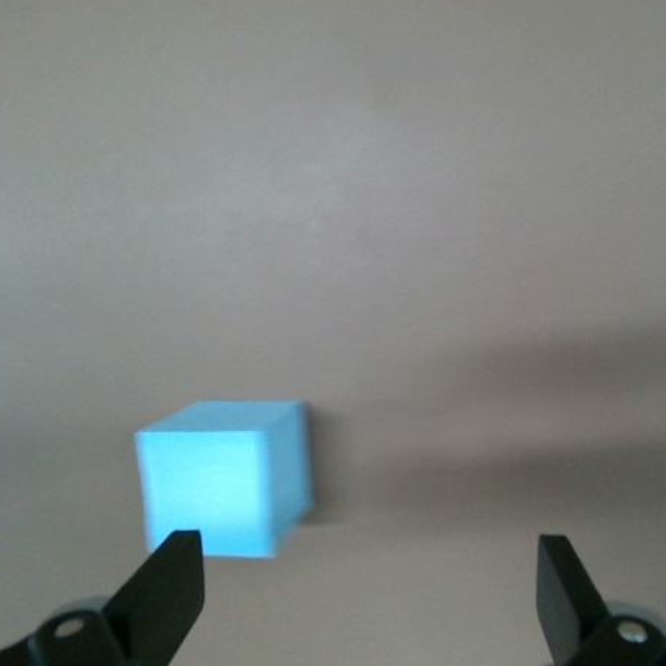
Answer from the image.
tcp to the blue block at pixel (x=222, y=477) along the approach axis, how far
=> 7.4 centimeters
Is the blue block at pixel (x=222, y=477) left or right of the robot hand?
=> left
